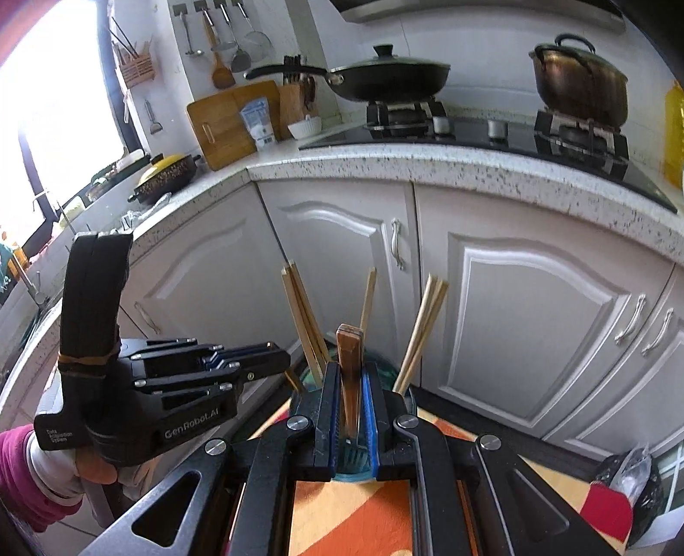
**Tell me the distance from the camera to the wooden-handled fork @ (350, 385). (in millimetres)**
Roughly 117 mm.

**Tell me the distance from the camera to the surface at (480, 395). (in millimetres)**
Roughly 595 mm.

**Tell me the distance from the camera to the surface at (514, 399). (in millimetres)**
Roughly 512 mm.

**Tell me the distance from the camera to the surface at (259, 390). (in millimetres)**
Roughly 863 mm.

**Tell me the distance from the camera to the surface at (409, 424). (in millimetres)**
Roughly 74 mm.

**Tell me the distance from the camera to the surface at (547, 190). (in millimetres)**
Roughly 232 mm.

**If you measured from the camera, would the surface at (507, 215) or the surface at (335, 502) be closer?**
The surface at (335, 502).

